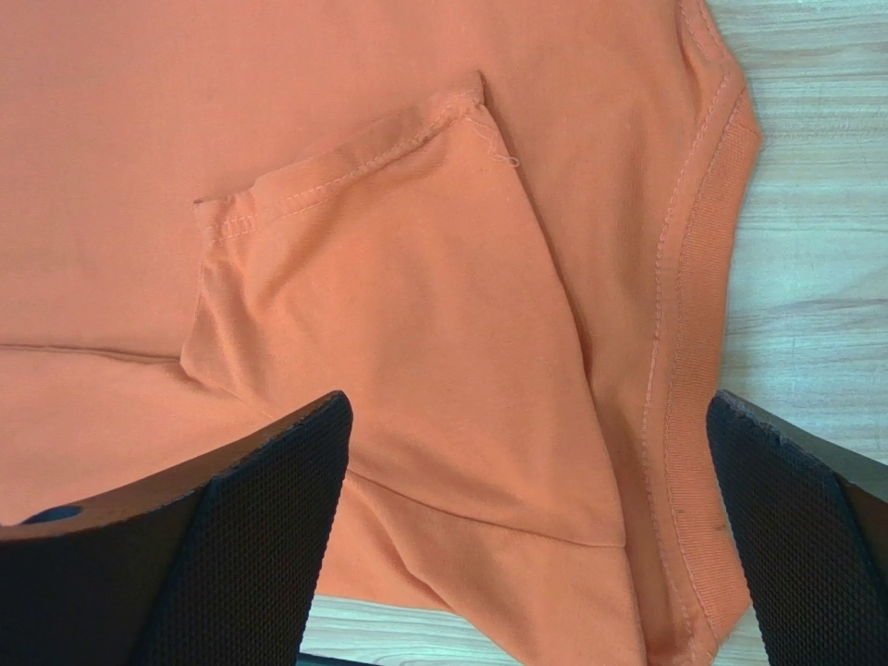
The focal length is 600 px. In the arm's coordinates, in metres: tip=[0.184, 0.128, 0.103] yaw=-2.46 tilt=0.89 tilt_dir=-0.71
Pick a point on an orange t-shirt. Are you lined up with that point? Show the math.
Orange t-shirt: pixel (298, 166)
Spot straight below the gripper: (582, 371)
Error right in the image: about -0.127 m
Error up in the image: about 0.088 m
Image right, in the arm's axes = (cos(yaw), sin(yaw)) = (cos(-2.46), sin(-2.46)) = (-0.777, -0.630)
Image up, in the arm's axes = (-sin(yaw), cos(yaw)) = (0.630, -0.777)
Move = error right * image right + error up * image up = -0.127 * (-0.777, -0.630) + 0.088 * (0.630, -0.777) = (0.154, 0.012) m
Target = tip + move = (0.184, 0.128) + (0.154, 0.012) = (0.338, 0.140) m
Distance to move = sqrt(0.154^2 + 0.012^2) = 0.154 m
Lined up (within 0.02 m)? 0.154 >= 0.02, so no
